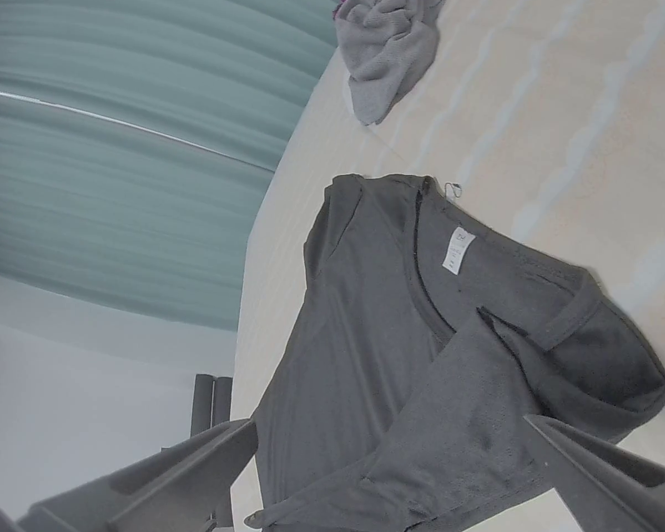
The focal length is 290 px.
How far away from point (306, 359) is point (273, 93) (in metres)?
1.51

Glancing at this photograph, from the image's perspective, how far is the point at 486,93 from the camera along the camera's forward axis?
21.0 centimetres

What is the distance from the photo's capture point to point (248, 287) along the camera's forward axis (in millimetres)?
1154

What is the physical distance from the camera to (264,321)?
715 mm

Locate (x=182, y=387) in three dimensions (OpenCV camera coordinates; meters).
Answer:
(-1.278, 0.986, 2.188)

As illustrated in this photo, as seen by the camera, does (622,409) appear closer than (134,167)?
Yes

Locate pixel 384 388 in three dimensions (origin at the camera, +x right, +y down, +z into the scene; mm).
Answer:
(44, 107, 236)

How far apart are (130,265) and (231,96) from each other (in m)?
1.46

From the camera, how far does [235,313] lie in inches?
100.67

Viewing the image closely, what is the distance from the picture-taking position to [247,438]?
8.6cm

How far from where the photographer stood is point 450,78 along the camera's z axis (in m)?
0.26

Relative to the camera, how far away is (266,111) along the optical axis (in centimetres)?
149.7

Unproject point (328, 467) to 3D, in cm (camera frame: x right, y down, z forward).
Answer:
(-1.2, 23.1, 28.9)

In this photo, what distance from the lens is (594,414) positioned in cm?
8.2

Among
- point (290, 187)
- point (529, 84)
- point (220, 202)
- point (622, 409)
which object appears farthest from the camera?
point (220, 202)

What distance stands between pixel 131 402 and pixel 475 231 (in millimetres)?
2635

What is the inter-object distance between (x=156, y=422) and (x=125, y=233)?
4.640ft

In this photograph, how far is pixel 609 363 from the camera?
3.41 inches

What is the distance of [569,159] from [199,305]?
2.66 m

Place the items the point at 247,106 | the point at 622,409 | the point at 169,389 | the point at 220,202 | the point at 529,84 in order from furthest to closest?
the point at 169,389, the point at 220,202, the point at 247,106, the point at 529,84, the point at 622,409

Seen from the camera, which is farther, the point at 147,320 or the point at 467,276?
the point at 147,320

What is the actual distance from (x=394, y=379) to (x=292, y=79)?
1.63 metres
